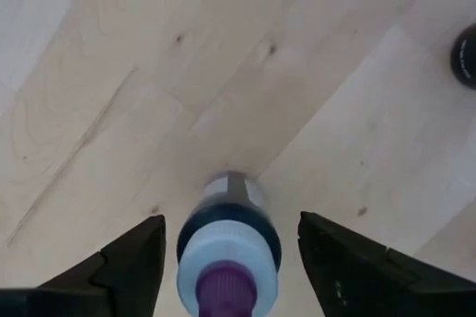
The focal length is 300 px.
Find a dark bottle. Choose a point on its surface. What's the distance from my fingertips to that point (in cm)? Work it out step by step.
Where the fingertips would meet: pixel (229, 221), depth ~ 11.0 cm
Dark bottle: pixel (472, 52), depth ~ 13.6 cm
Forward = object depth - fingertip depth = 13.6 - 11.0 = 2.6 cm
Right of the fingertips ~ 11.4 cm
Down from the fingertips ~ -7.3 cm
Straight-line distance = sqrt(forward**2 + right**2 + down**2) = sqrt(2.6**2 + 11.4**2 + (-7.3)**2) = 13.8 cm
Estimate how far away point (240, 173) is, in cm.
16.9
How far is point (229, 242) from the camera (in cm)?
7.7
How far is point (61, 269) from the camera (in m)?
0.191
